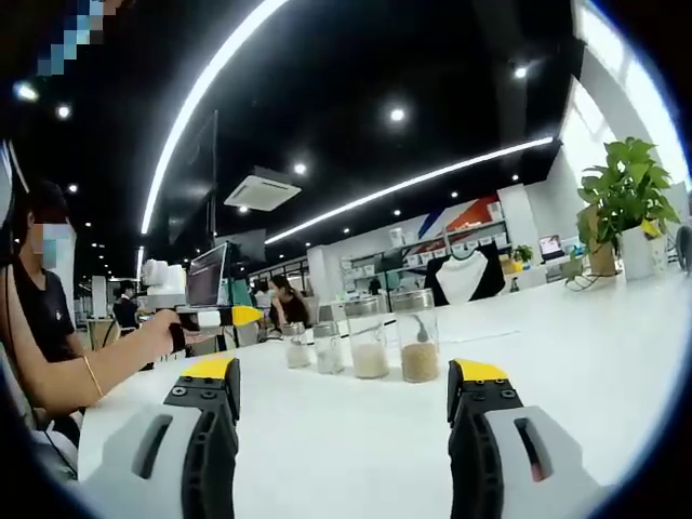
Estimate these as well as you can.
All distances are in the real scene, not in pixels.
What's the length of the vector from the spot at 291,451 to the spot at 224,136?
Approximately 306.7cm.

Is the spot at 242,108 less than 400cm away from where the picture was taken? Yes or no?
Yes.

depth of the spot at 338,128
Approximately 260.7cm.

